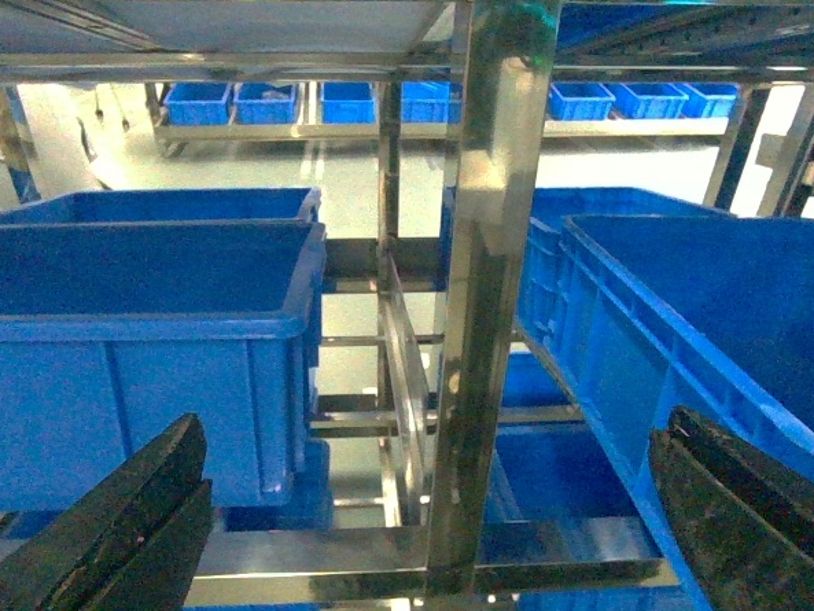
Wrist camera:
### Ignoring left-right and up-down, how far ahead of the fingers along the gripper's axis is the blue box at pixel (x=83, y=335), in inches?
Approx. 9.1 inches

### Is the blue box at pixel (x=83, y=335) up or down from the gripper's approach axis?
Down

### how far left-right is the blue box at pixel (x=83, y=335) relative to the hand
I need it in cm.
Left by 21.0 centimetres

